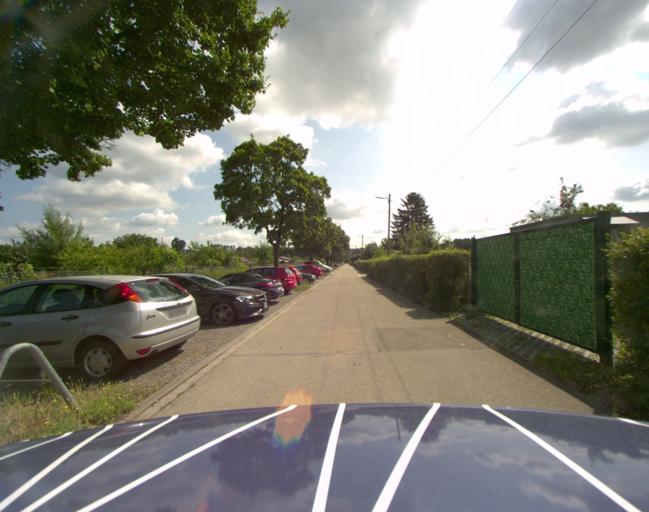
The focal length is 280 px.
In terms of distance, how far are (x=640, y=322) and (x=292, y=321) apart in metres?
7.13

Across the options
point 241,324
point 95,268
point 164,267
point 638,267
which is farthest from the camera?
point 164,267

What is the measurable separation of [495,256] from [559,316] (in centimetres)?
235

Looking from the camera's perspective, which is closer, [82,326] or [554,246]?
[82,326]

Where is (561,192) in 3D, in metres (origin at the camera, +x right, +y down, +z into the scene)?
(12.71, -3.42, 14.17)

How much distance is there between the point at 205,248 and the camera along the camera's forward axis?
31.6m

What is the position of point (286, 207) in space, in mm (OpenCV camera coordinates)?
(-2101, -2737, 16180)

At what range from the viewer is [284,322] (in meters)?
8.08

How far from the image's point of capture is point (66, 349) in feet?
12.9

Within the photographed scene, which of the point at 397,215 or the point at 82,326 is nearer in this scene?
the point at 82,326

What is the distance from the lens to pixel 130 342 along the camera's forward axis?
394 centimetres

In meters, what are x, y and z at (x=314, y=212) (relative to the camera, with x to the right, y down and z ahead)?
(-0.54, -2.68, 17.37)

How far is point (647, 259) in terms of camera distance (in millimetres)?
2309

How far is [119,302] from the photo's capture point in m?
4.23

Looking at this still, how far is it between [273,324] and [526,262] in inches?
249

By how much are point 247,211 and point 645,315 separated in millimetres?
16496

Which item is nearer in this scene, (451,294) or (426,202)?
(451,294)

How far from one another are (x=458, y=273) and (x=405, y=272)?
13.7 feet

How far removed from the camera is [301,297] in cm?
1380

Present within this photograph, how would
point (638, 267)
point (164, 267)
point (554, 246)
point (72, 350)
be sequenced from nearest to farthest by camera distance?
point (638, 267)
point (72, 350)
point (554, 246)
point (164, 267)

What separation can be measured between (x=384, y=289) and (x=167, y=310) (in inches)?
518

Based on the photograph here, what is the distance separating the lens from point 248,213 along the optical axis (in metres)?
16.8

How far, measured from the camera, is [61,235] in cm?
3135
